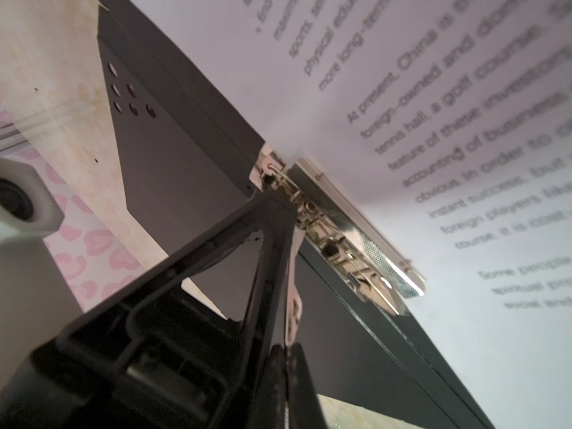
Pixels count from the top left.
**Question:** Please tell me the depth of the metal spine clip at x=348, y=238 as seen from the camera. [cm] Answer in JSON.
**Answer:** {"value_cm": 10}

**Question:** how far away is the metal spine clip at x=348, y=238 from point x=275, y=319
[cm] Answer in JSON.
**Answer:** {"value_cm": 4}

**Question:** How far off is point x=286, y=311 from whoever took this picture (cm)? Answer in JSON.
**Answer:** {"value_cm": 10}

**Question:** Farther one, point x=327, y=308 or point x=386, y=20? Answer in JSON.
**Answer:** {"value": "point x=327, y=308"}

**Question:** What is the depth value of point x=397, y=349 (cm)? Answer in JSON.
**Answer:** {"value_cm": 14}

